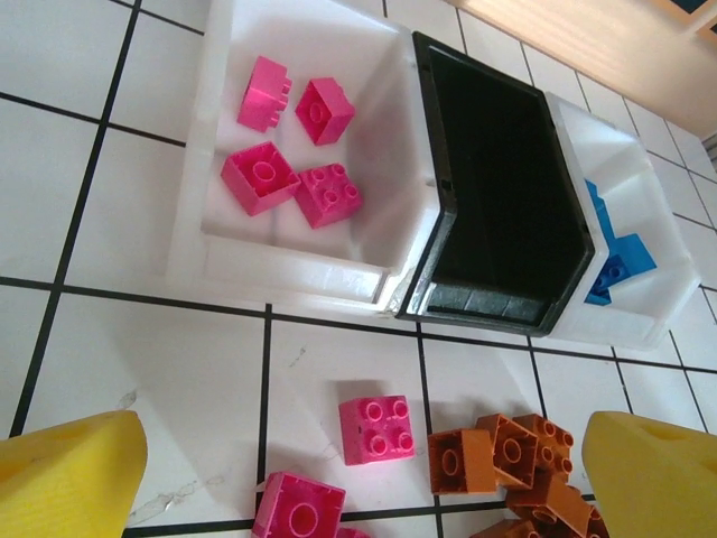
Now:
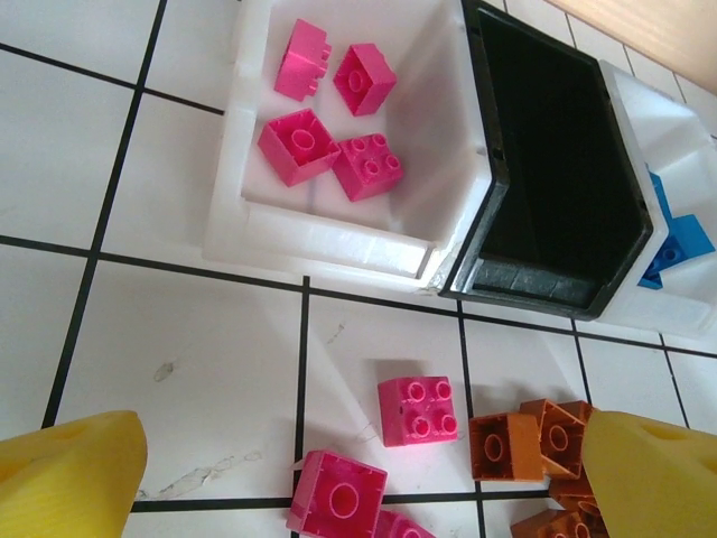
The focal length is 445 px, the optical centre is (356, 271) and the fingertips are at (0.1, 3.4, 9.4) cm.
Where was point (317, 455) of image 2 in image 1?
[277, 476]
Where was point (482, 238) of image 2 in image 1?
[434, 263]
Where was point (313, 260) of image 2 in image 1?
[273, 288]
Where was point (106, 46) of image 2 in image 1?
[71, 82]
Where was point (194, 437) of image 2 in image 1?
[157, 464]
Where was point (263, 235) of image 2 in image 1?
[224, 266]
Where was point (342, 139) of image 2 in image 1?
[302, 170]
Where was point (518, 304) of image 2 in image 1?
[472, 323]
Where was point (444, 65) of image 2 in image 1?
[397, 100]
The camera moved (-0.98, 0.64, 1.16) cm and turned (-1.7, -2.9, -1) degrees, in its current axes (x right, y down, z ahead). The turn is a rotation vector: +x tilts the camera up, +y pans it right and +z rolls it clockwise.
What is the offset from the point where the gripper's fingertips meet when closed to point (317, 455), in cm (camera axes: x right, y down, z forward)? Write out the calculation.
Same point in image 1: (277, 476)
Lens distortion: small
With the camera's turn undone = (277, 476) rotated by (1.7, 2.9, 1) degrees = (298, 458)
Disparity in x = 298 - 317 = -19 px
Pixels from centre = 298 - 356 = -58 px
Depth = (focal length * move right - pixels from centre * move ahead) / disparity = (445 * (-0.98) - (-58) * 1.16) / (-19) = (-436.1 - (-67.28)) / (-19) = -368.82 / (-19) = 19.4 cm
Right of the camera = (x - centre x) * depth / focal length = (317 - 356) * 19.4 / 445 = -1.7 cm
Down from the camera = (y - centre y) * depth / focal length = (455 - 271) * 19.4 / 445 = 8.0 cm
Offset = (right, down, depth) - fingertips = (-1.7, 8.0, 19.4) - (0.1, 3.4, 9.4) = (-1.8, 4.6, 10.0) cm
Would closing now pinch that exact spot? no
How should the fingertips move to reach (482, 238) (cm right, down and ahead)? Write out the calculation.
Same point in image 1: (434, 263)
Lens distortion: small
With the camera's turn undone = (434, 263) rotated by (1.7, 2.9, 1) degrees = (458, 251)
Disparity in x = 458 - 482 = -24 px
Pixels from centre = 458 - 356 = 102 px
Depth = (focal length * move right - pixels from centre * move ahead) / disparity = (445 * (-0.98) - 102 * 1.16) / (-24) = (-436.1 - 118.32) / (-24) = -554.42 / (-24) = 23.1 cm
Right of the camera = (x - centre x) * depth / focal length = (482 - 356) * 23.1 / 445 = 6.5 cm
Down from the camera = (y - centre y) * depth / focal length = (238 - 271) * 23.1 / 445 = -1.7 cm
Offset = (right, down, depth) - fingertips = (6.5, -1.7, 23.1) - (0.1, 3.4, 9.4) = (6.4, -5.1, 13.7) cm
Would closing now pinch that exact spot? no
